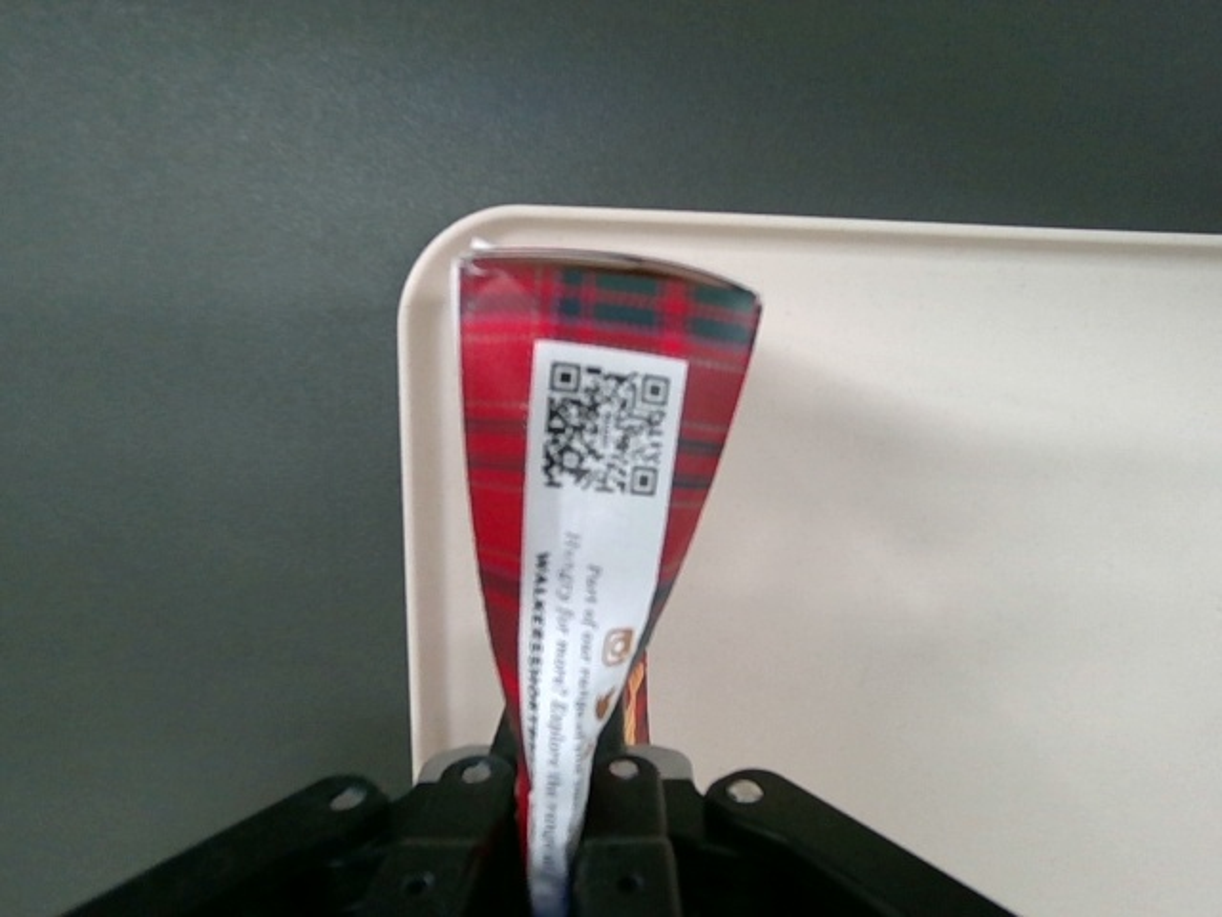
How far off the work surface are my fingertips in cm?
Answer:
7.6 centimeters
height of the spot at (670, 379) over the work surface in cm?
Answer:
12.8 centimeters
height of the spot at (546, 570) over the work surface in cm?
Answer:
13.0 centimeters
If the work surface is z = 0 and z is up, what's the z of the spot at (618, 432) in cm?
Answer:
12.9 centimeters
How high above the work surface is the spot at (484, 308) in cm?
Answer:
12.5 centimeters
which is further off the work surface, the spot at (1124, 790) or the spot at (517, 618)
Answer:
The spot at (517, 618)
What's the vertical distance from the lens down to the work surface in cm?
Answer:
22.5 centimeters
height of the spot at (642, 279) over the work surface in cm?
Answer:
12.7 centimeters
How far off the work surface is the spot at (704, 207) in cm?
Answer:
0.0 centimeters
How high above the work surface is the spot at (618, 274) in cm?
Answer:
12.8 centimeters
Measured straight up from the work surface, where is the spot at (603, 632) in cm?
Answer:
13.0 centimeters
